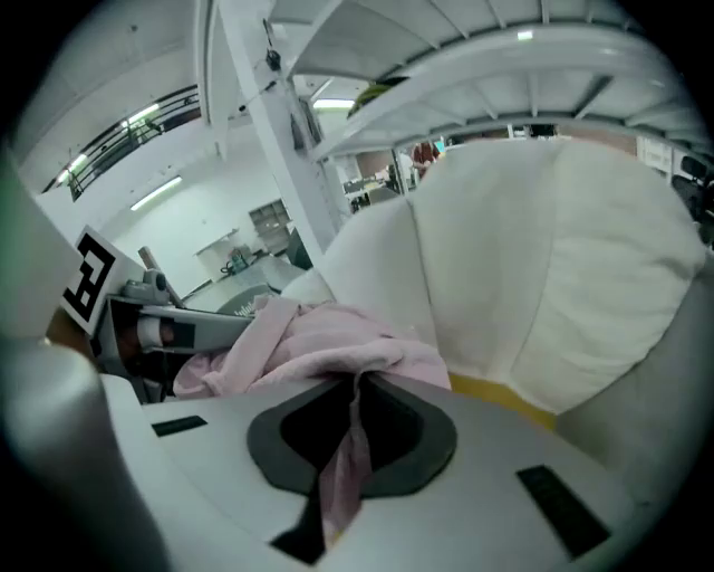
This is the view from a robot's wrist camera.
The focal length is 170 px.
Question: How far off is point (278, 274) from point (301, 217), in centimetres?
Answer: About 129.8 centimetres

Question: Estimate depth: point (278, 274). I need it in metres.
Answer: About 1.862 metres

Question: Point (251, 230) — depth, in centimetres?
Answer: About 338.7 centimetres

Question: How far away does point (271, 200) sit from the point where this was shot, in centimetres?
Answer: About 348.6 centimetres

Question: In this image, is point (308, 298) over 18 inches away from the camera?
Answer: No

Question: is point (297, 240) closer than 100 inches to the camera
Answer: Yes

